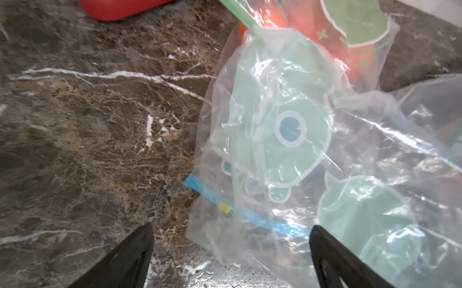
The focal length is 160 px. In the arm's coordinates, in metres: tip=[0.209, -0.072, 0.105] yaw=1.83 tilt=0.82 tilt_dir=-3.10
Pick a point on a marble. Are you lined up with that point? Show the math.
Marble: pixel (103, 87)
Going straight down, the gripper lands at: (209, 218)
Error right in the image ≈ -0.137 m
Error up in the image ≈ 0.143 m
Image right, in the arm's axes = (cos(yaw), sin(yaw)) = (cos(1.83), sin(1.83)) = (-0.256, 0.967)
Image up, in the arm's axes = (-sin(yaw), cos(yaw)) = (-0.967, -0.256)
Move = error right · image right + error up · image up = -0.137 · (-0.256, 0.967) + 0.143 · (-0.967, -0.256) = (-0.103, -0.169) m
Target = tip + move = (0.209, -0.072) + (-0.103, -0.169) = (0.106, -0.241) m
Length of the move = √((-0.103)² + (-0.169)²) = 0.198 m
Lined up (within 0.02 m)? 0.198 ≥ 0.02, so no
